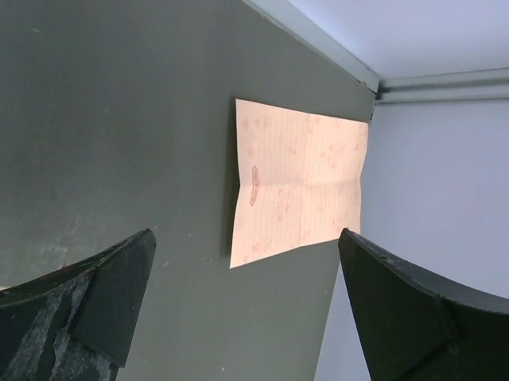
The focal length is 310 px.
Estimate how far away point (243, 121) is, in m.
0.259
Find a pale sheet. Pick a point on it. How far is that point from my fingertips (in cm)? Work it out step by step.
Where the fingertips would meet: at (246, 235), depth ≈ 14.9 cm
Pale sheet: at (301, 159), depth ≈ 31.6 cm
Forward = object depth - fingertip depth = 31.6 - 14.9 = 16.7 cm
Right of the fingertips ≈ 5.1 cm
Down from the fingertips ≈ -5.5 cm
Total distance = √(forward² + right² + down²) = √(16.7² + 5.1² + (-5.5)²) = 18.3 cm
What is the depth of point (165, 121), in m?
0.214
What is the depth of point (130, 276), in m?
0.118
